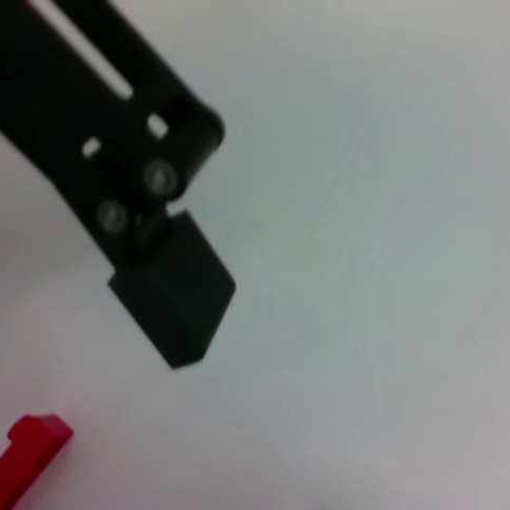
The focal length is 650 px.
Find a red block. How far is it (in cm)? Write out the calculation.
Pixel: (24, 458)
Opposite edges: (2, 453), (35, 481)
Size in the image = sqrt((35 - 2)^2 + (481 - 453)^2) = 43 px
Real size: about 1.4 cm
Depth = focal length * real size / size in the image = 650 * 1.4 / 43 = 21.2 cm
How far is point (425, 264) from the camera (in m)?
0.207
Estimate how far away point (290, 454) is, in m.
0.200
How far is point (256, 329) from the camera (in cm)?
20.9
